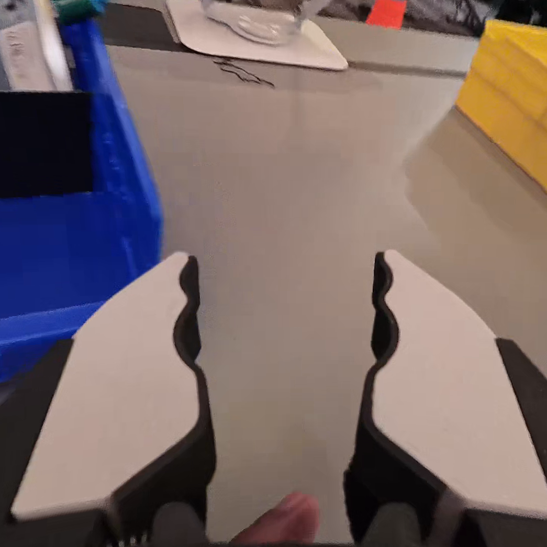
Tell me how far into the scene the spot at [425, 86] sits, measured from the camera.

Approx. 610 mm

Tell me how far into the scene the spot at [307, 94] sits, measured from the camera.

Approx. 504 mm

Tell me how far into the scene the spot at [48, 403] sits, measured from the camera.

Approx. 77 mm

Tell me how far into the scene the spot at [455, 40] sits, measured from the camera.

Approx. 790 mm

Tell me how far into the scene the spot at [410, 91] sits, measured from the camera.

Approx. 583 mm

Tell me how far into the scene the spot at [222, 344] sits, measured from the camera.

Approx. 256 mm

